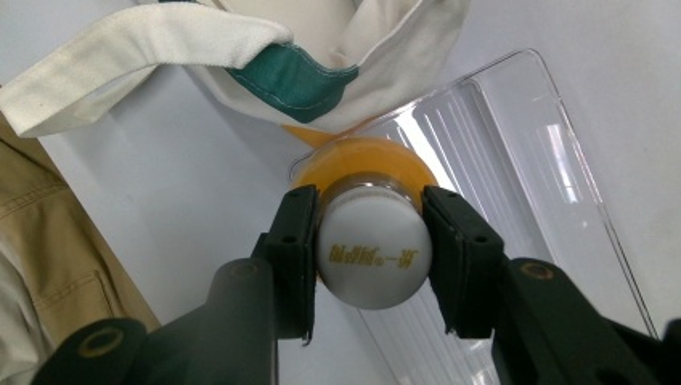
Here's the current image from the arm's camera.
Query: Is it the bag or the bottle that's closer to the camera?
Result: The bottle.
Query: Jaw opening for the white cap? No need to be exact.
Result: 3 cm.
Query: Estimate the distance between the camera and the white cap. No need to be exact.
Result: 9 cm.
